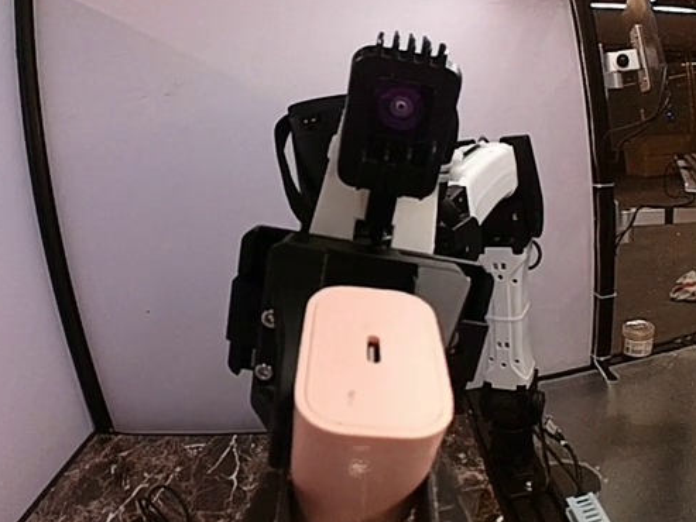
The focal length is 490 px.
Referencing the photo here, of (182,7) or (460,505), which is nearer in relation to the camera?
(460,505)

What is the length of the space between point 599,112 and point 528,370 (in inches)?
18.44

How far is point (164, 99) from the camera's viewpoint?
2.510ft

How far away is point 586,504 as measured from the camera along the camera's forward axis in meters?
0.529

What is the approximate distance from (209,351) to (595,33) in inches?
35.69

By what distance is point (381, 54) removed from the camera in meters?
0.138

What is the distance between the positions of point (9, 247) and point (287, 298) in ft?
2.599

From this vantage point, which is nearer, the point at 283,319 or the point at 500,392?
the point at 283,319

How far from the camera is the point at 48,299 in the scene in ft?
2.645

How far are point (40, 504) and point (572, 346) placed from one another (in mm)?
988

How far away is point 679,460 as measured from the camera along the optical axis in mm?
549

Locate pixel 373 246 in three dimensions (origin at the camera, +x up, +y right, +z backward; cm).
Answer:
(0.6, 1.0, -18.4)

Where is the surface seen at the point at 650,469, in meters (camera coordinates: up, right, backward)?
(-0.299, 0.430, -0.555)

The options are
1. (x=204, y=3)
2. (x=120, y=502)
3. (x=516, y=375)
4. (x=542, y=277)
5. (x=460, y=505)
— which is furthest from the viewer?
(x=542, y=277)

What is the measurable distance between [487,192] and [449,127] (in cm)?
28.8

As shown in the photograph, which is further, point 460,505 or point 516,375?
point 516,375

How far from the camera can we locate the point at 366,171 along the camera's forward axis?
0.529 ft

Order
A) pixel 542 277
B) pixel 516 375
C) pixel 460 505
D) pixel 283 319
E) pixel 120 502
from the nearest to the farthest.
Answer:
pixel 460 505, pixel 283 319, pixel 516 375, pixel 120 502, pixel 542 277

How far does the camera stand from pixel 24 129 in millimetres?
753

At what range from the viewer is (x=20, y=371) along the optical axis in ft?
2.256

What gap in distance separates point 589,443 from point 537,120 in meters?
0.531

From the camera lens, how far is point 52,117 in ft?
2.540

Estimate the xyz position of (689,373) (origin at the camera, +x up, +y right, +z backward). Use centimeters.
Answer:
(-22.0, 65.0, -74.9)
